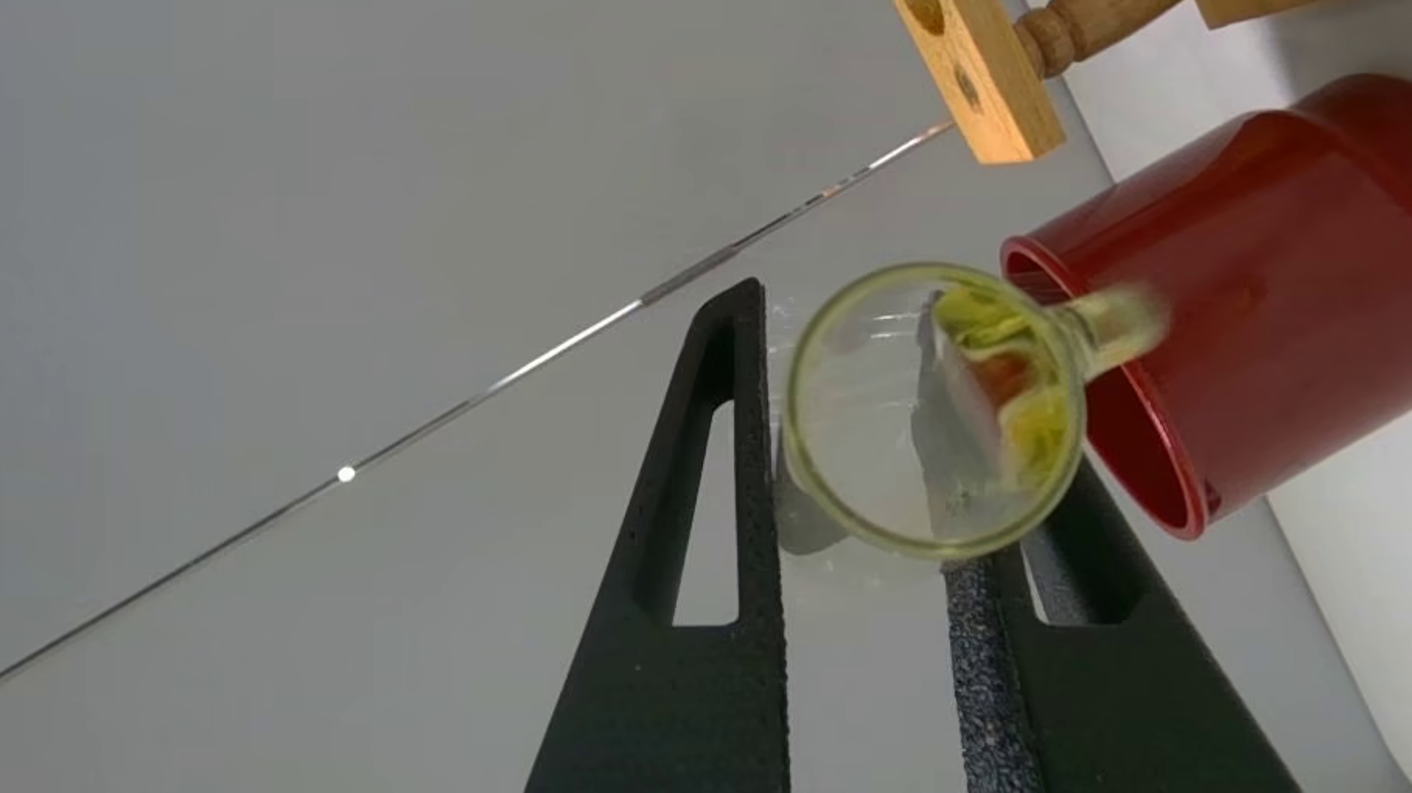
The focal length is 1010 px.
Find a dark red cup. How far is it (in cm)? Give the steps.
Position in the image: (1327, 232)
Edges: (1210, 132), (1369, 433)
Span in the image = sqrt((1369 - 1210)^2 + (433 - 132)^2) = 340 px
True span ≈ 7.5 cm
Distance from the camera = focal length * true span / span in the image = 1010 * 7.5 / 340 = 22.3 cm
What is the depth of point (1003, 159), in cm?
21.3
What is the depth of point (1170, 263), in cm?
20.8
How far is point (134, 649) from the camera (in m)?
0.43
